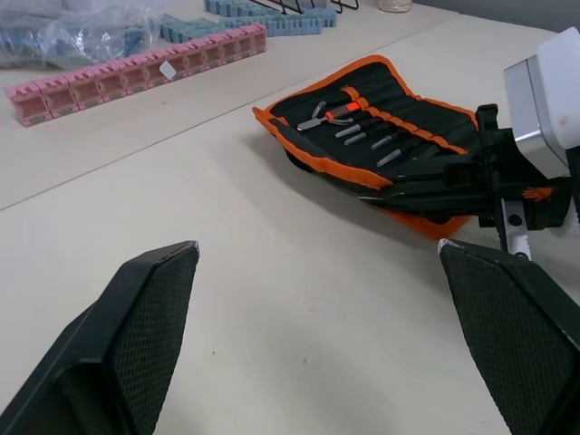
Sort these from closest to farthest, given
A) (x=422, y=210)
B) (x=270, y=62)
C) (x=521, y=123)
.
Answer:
1. (x=521, y=123)
2. (x=422, y=210)
3. (x=270, y=62)

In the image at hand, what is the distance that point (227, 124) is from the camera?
1.053ft

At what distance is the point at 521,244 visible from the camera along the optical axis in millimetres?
157

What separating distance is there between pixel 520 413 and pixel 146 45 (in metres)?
0.487

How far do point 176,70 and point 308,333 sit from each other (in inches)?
12.96

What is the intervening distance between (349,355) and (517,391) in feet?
0.338

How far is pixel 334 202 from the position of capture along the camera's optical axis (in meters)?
0.245

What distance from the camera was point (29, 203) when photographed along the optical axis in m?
0.241

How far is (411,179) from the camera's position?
0.207m

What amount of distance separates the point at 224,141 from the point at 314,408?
0.219 m

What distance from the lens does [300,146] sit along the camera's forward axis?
0.833 feet

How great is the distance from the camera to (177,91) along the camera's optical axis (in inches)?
14.68

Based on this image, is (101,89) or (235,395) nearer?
(235,395)

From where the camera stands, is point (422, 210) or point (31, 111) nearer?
point (422, 210)

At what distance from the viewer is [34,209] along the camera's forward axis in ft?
0.773

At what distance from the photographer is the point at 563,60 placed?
0.128 meters

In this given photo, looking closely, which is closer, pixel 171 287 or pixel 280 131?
pixel 171 287

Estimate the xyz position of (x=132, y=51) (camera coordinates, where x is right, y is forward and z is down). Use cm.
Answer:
(-17.6, 40.0, -18.8)

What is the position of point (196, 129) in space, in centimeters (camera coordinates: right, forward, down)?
(-8.1, 31.6, -7.8)

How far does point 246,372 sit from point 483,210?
0.147 meters

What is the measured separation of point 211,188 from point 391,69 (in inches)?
9.19

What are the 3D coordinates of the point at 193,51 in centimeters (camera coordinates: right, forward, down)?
(-10.3, 38.9, -18.2)

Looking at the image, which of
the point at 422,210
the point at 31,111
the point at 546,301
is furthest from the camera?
the point at 31,111
